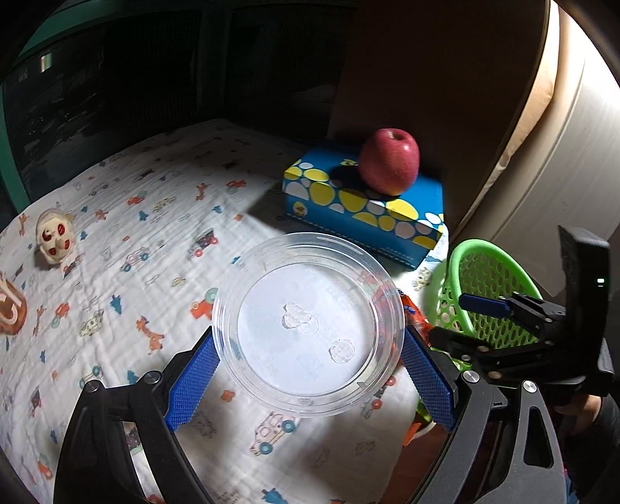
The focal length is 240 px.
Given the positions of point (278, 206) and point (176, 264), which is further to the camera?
point (278, 206)

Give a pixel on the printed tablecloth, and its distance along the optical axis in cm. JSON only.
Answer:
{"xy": [136, 240], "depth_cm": 29.6}

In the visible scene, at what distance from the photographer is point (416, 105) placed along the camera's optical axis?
298 mm

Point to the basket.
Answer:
[488, 295]

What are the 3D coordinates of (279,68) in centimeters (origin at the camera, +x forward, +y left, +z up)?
(46.3, 7.6, 50.5)

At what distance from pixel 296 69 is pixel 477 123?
1.433ft

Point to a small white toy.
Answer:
(54,237)

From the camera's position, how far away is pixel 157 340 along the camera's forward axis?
0.218 meters

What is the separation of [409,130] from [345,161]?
0.134 m

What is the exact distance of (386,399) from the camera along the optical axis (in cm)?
21.3

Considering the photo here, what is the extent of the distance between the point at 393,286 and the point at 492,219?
74.7 cm

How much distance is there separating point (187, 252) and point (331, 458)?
30.5 centimetres

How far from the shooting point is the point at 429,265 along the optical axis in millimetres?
337

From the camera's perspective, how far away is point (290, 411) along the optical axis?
100mm

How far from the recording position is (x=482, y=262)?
356mm

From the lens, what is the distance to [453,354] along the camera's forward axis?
140mm

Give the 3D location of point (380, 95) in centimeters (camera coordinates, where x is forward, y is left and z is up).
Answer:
(31.7, -12.0, 28.3)

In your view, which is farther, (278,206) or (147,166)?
(147,166)

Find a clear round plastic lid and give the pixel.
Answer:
(308, 324)

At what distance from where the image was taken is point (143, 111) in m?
0.420

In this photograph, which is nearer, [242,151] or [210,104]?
[242,151]
